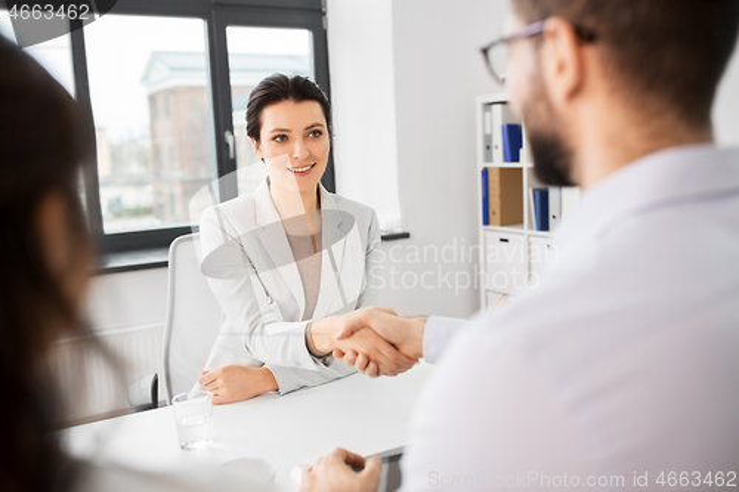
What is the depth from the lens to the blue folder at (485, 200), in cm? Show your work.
Opposite edges: (484, 167), (485, 225)
Physical size across the line of sight: about 32.5 cm
Size in the image = sqrt((485 - 484)^2 + (225 - 167)^2) = 58 px
Focal length: about 590 px
Depth = focal length * physical size / size in the image = 590 * 32.5 / 58 = 330.6 cm
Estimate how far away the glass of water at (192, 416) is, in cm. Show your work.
Opposite edges: (192, 391), (192, 449)
Physical size across the line of sight: about 10.8 cm
Size in the image = 449 - 391 = 58 px
Depth = focal length * physical size / size in the image = 590 * 10.8 / 58 = 109.9 cm
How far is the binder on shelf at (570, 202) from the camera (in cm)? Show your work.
Opposite edges: (563, 186), (564, 218)
Physical size across the line of sight: about 15.9 cm
Size in the image = sqrt((564 - 563)^2 + (218 - 186)^2) = 32 px
Depth = focal length * physical size / size in the image = 590 * 15.9 / 32 = 293.2 cm
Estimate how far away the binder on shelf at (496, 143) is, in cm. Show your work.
Opposite edges: (505, 102), (498, 163)
Physical size across the line of sight: about 32.9 cm
Size in the image = sqrt((505 - 498)^2 + (163 - 102)^2) = 61 px
Depth = focal length * physical size / size in the image = 590 * 32.9 / 61 = 318.2 cm
